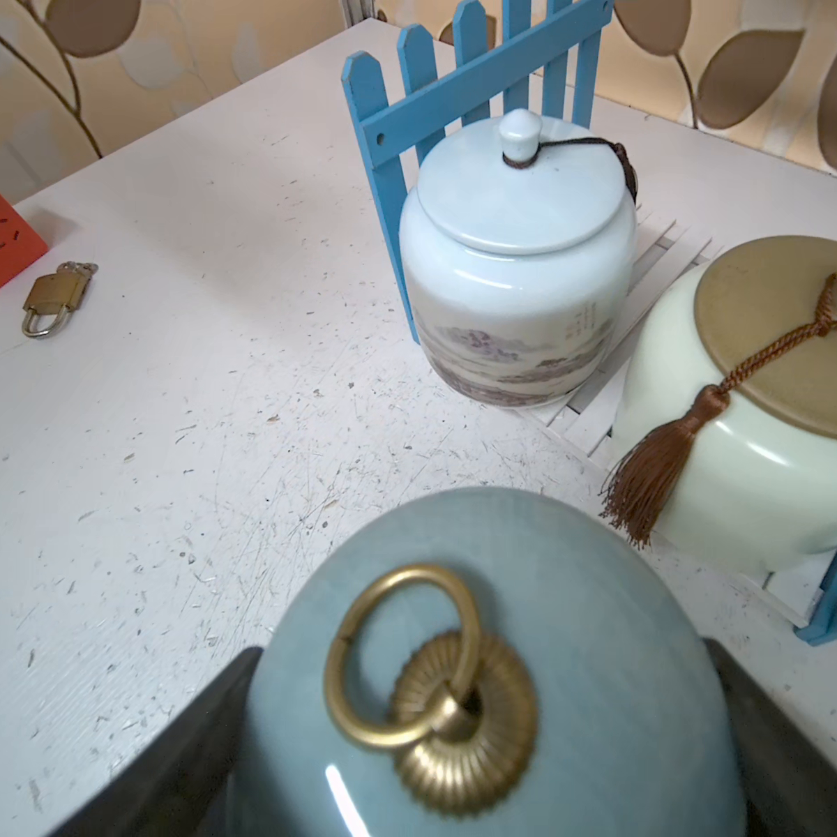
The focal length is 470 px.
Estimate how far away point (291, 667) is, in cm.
8.1
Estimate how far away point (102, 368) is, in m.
0.352
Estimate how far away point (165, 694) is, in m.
0.238
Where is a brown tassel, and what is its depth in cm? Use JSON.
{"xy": [648, 472], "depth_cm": 20.2}
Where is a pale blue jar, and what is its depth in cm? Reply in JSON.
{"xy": [634, 768], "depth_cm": 6.7}
